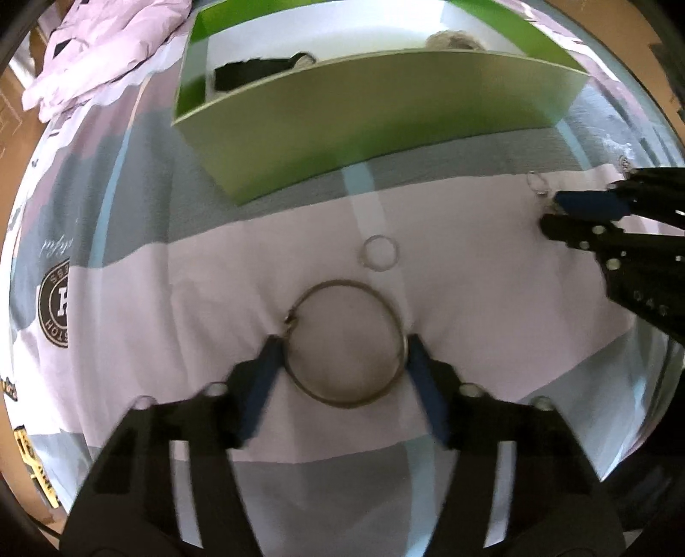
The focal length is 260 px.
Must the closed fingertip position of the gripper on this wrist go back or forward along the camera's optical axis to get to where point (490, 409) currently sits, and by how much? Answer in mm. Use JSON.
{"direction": "back", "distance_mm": 67}

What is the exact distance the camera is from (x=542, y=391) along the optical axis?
0.355 feet

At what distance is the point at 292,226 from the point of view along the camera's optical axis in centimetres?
13.8

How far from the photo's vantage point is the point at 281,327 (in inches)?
4.93

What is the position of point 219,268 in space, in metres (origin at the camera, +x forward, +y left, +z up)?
(0.134, 0.068, 0.003)

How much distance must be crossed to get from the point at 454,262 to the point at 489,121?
0.10m

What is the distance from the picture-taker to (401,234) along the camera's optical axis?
135mm

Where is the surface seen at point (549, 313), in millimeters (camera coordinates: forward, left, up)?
(119, -122, -24)

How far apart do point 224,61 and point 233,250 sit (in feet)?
0.72

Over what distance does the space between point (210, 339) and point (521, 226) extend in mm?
191

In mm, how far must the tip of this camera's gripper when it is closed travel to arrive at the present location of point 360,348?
13

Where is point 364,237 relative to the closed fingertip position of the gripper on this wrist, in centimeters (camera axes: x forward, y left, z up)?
(0.5, -1.2, 5.3)

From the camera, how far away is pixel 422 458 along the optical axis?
105 millimetres

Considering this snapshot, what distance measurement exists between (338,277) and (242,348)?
0.06 meters

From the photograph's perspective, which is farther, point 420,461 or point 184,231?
point 184,231

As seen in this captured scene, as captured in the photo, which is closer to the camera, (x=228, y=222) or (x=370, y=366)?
(x=370, y=366)

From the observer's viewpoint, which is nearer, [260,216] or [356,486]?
[356,486]

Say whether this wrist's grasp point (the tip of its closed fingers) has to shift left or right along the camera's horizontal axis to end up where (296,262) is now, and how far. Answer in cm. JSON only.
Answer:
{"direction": "left", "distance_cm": 2.3}

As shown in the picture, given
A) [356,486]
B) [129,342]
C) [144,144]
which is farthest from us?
[144,144]

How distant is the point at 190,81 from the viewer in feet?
0.32

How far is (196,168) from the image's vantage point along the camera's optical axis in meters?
0.15

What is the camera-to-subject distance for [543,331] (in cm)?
11.7

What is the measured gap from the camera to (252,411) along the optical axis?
75mm

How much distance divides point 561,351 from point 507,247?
7.4cm

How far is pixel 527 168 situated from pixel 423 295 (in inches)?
5.01

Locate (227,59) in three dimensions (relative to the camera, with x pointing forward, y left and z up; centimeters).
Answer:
(18.7, 12.0, 22.2)

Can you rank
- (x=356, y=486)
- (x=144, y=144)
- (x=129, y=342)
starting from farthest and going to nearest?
(x=144, y=144) > (x=129, y=342) > (x=356, y=486)
